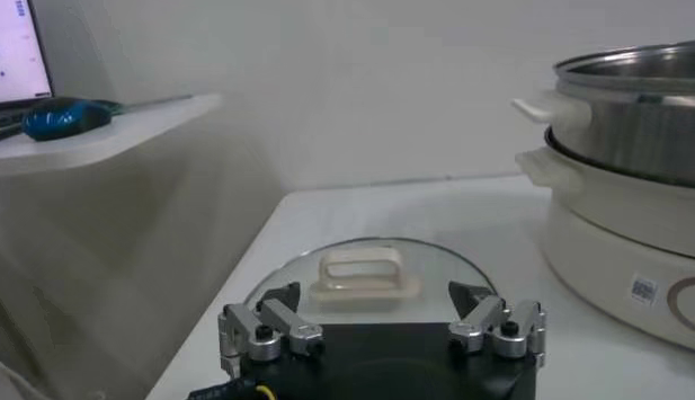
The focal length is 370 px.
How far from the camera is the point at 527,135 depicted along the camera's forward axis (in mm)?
652

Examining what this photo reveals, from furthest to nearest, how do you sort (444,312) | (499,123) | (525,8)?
(499,123), (525,8), (444,312)

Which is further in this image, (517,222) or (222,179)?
(222,179)

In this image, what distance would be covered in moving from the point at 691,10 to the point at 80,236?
1.215 metres

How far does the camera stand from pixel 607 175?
28.5cm

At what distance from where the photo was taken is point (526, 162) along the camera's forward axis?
1.187 feet

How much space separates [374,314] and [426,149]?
15.29 inches

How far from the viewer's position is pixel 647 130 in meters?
0.253

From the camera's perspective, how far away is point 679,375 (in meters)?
0.272

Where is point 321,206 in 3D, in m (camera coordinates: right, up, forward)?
(-0.045, -0.012, 0.657)

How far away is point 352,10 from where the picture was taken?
1.991 ft

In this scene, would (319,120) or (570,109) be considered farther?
(319,120)

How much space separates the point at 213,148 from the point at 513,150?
56.6 cm

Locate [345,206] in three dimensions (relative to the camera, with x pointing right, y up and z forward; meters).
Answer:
(-0.004, -0.012, 0.644)

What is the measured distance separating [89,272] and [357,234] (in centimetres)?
71.3

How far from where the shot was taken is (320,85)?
2.163ft

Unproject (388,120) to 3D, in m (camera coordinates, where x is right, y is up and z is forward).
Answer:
(0.074, 0.144, 0.670)

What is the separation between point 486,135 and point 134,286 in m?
0.846

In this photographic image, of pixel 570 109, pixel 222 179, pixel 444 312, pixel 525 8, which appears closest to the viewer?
pixel 570 109

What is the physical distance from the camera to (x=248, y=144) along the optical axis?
0.717 m

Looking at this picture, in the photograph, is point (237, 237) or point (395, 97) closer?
point (395, 97)

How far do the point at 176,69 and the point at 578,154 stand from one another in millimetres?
659

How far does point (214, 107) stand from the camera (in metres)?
0.561
